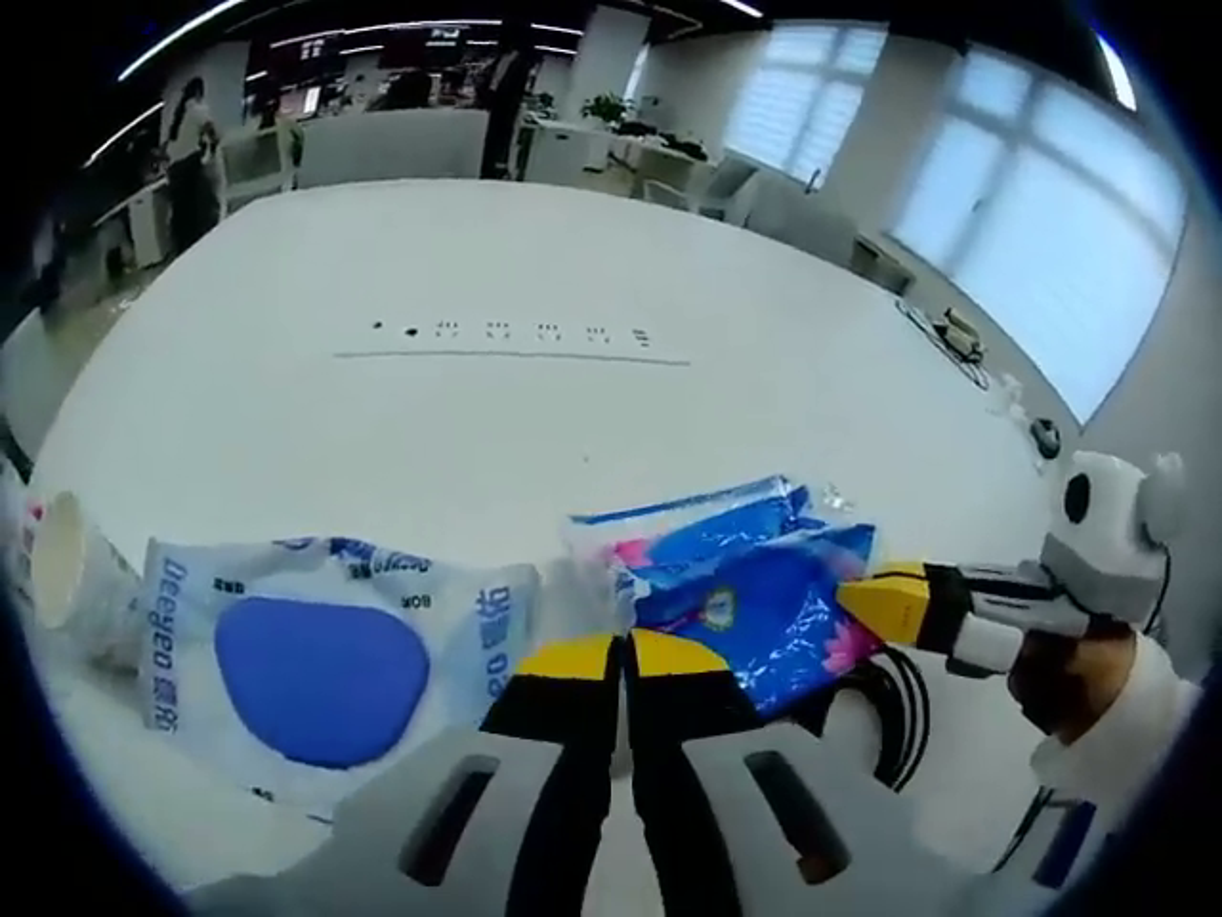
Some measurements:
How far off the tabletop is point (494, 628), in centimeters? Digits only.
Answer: 1.5
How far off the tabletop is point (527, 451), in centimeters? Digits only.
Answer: 0.0
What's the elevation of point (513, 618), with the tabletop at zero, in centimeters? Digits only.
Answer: 2.0
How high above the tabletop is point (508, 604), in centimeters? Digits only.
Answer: 1.9
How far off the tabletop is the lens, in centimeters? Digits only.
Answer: 18.4
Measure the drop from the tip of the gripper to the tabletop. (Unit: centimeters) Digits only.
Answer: 6.1
